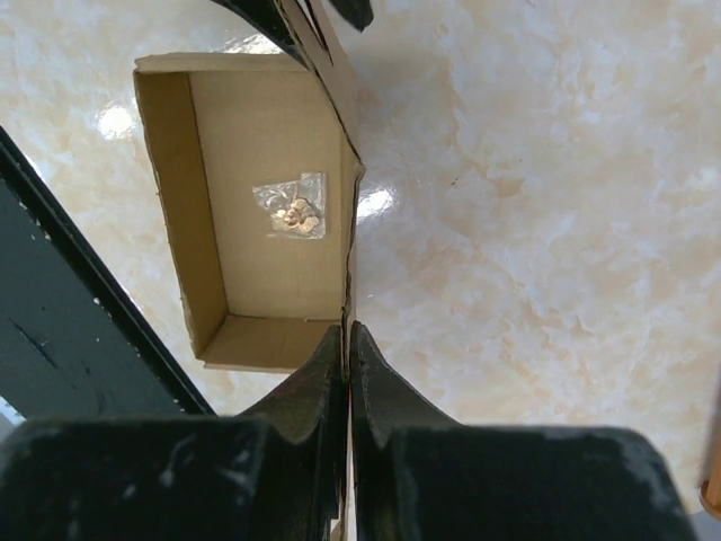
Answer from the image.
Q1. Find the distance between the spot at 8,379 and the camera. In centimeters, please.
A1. 33.5 cm

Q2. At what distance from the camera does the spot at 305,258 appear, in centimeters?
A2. 29.7 cm

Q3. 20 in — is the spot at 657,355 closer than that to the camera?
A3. Yes

